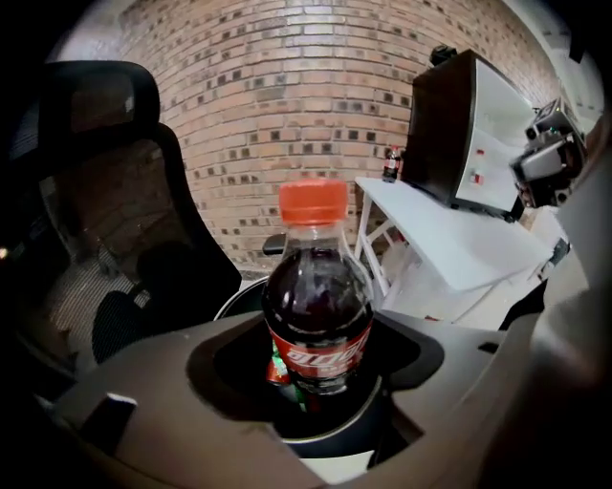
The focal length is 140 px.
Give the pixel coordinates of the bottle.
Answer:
(316, 300)

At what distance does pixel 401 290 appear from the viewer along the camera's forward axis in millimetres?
339

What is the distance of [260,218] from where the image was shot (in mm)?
728

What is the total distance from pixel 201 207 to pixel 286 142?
58.5 centimetres

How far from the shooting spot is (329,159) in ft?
1.846

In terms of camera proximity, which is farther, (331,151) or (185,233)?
(331,151)

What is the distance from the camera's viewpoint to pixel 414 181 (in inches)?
19.03

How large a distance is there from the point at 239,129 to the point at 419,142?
72.5 centimetres

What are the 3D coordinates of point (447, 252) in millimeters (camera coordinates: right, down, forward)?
(225, 17, 192)

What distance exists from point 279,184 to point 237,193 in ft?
0.729

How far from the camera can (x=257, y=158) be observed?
0.556 m

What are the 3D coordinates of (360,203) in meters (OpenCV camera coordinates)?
(0.234, -0.190, 0.681)

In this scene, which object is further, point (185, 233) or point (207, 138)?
point (207, 138)

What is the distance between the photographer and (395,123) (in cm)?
45.1

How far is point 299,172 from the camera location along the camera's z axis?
59.8cm

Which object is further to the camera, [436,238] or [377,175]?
[377,175]

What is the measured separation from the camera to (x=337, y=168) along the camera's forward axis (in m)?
0.586

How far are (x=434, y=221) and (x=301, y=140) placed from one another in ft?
1.810
